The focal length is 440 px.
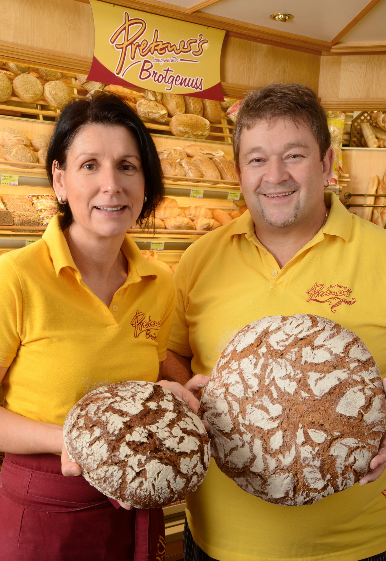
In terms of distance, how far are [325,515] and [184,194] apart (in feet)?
7.55

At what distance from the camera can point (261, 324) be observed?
46.1 inches

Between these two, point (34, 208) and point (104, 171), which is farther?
point (34, 208)

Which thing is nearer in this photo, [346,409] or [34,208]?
[346,409]

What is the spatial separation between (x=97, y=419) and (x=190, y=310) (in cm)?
65

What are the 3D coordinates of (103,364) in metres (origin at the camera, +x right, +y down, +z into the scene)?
(-0.24, 0.23, 1.19)

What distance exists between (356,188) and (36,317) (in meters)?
3.42

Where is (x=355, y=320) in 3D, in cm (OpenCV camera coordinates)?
(49, 12, 132)

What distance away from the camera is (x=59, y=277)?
1.18m

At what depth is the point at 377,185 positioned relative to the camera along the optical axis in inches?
147

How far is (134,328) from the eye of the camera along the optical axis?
4.23 ft

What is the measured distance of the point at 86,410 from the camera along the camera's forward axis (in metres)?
1.00

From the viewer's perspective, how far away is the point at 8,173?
101 inches

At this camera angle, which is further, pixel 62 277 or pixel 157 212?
pixel 157 212

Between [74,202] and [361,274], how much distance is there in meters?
0.89

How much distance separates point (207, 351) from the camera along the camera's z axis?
145 centimetres

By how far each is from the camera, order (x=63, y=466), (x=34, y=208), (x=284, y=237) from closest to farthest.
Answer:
(x=63, y=466) → (x=284, y=237) → (x=34, y=208)

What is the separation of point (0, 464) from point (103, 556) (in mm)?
1305

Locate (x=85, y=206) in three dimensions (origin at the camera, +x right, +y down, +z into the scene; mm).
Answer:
(-290, -199, 1182)

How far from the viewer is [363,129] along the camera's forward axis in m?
3.81

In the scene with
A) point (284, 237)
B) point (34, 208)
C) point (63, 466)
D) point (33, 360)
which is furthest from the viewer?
point (34, 208)

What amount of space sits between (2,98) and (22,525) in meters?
2.38

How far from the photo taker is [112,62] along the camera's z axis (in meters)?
2.93
